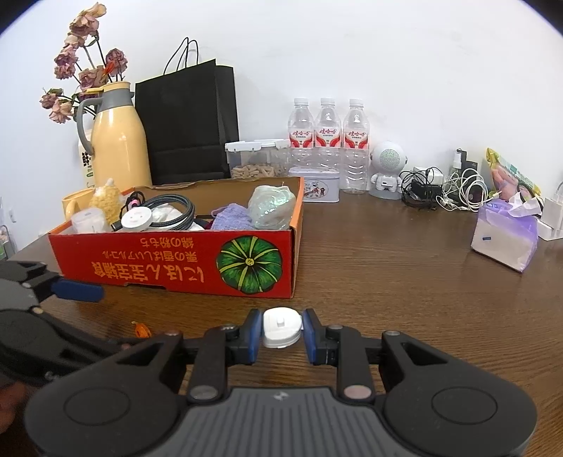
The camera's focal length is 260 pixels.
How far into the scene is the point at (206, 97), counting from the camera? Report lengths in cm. 48 cm
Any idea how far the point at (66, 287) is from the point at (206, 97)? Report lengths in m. 0.48 m
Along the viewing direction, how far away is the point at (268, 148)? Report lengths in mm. 487 mm
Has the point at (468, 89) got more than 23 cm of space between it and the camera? yes
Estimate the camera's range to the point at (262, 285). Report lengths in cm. 24 cm
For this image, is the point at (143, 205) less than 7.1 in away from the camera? no
